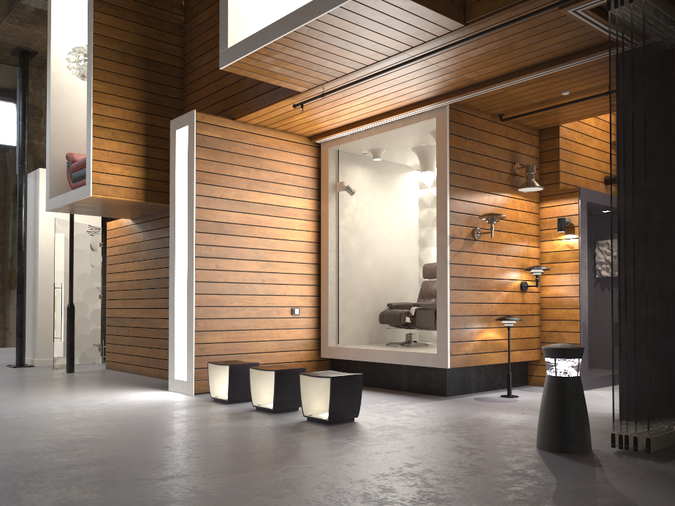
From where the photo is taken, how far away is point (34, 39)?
10.2 metres

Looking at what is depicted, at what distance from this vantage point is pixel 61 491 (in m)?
3.21

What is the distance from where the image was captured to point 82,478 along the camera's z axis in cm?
346

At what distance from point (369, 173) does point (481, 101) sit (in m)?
2.15

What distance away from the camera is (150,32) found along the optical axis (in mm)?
8138

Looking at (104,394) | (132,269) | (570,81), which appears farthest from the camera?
(132,269)

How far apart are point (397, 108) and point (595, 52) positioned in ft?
7.19

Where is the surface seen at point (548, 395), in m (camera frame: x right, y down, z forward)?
(1.39, 0.94, 4.20)

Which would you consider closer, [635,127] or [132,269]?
[635,127]

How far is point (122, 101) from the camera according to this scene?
7821 millimetres

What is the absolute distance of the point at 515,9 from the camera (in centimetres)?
473

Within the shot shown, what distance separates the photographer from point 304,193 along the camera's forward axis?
8.04m

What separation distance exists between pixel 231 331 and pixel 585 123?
4.99 m

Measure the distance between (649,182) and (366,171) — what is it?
15.4 feet

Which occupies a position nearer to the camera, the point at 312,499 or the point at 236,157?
the point at 312,499

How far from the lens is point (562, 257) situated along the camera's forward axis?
296 inches

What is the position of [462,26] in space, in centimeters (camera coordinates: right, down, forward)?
(95, -172, 504)

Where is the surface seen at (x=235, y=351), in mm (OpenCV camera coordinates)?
(-1148, 1111, 7236)

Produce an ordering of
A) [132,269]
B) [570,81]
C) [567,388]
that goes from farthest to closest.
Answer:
[132,269] → [570,81] → [567,388]

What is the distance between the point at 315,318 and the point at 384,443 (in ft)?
12.2

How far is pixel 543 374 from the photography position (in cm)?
758

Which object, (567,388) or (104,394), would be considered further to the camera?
(104,394)

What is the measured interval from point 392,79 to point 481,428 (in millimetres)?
3271
